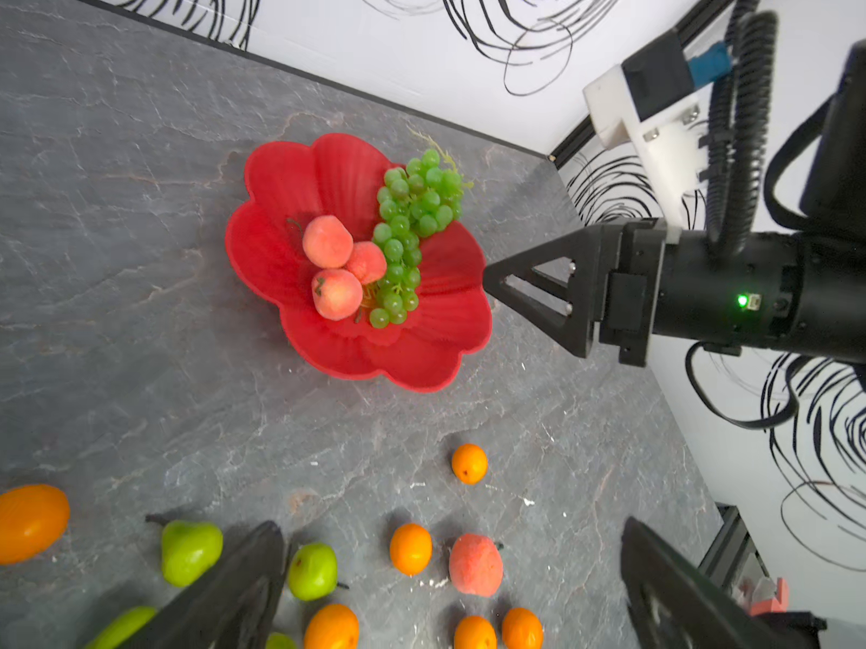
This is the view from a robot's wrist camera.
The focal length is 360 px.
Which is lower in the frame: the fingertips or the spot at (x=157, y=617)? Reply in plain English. The spot at (x=157, y=617) is lower in the frame.
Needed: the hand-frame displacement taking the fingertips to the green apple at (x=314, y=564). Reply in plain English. Estimate: 8.8 centimeters left, 14.3 centimeters down and 8.1 centimeters forward.
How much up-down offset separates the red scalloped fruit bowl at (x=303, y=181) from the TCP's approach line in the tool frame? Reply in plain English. 4.9 centimeters up in the wrist view.
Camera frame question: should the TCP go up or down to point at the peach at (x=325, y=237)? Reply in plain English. Move up in the image.
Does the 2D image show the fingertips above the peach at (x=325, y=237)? No.
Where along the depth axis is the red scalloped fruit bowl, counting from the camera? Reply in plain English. That's 34.2 centimeters.
